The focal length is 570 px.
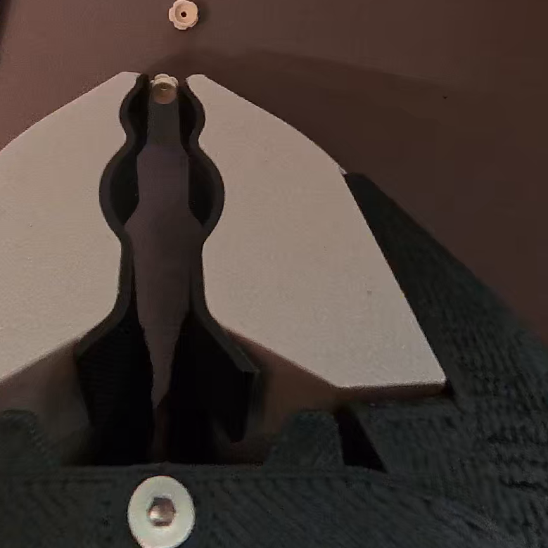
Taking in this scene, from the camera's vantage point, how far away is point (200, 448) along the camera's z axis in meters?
0.16

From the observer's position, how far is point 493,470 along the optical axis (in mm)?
68

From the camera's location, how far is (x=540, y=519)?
6.5 centimetres

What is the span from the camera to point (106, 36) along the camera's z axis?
0.431ft

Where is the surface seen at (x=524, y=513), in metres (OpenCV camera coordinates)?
(0.022, 0.020, 0.066)

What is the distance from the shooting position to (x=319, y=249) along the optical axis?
0.09m

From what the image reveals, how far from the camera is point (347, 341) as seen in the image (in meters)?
0.07

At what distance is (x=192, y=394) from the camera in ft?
0.53

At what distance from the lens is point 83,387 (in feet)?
0.24

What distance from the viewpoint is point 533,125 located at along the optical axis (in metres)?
0.17
